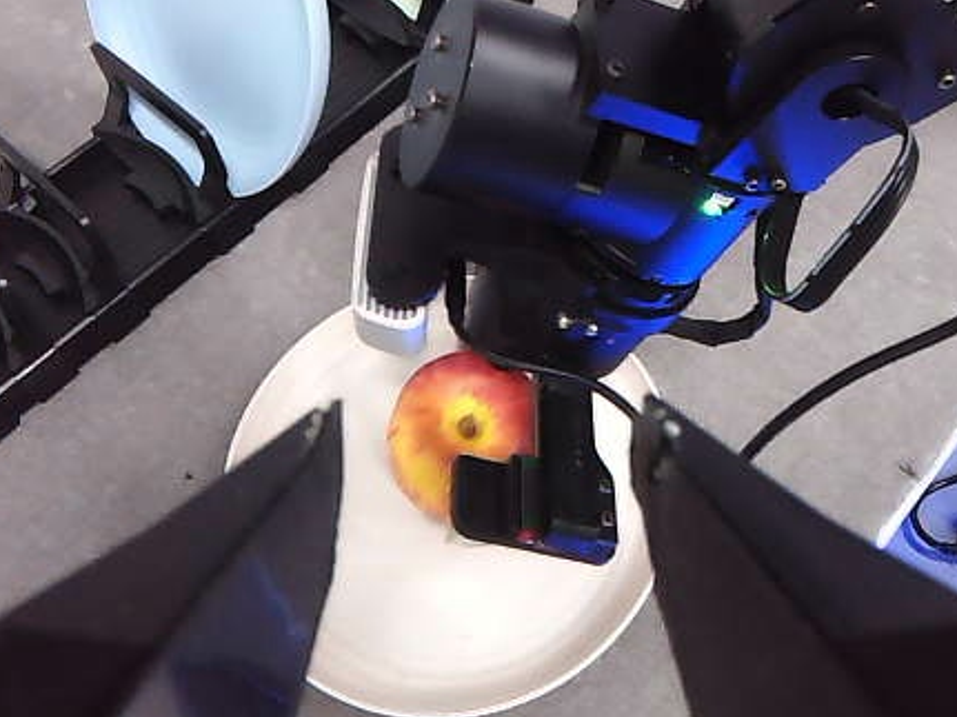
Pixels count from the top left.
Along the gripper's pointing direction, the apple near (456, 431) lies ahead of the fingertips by 25 cm.
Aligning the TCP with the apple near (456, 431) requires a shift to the left.
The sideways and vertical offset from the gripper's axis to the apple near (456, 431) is 1 cm left and 16 cm down.
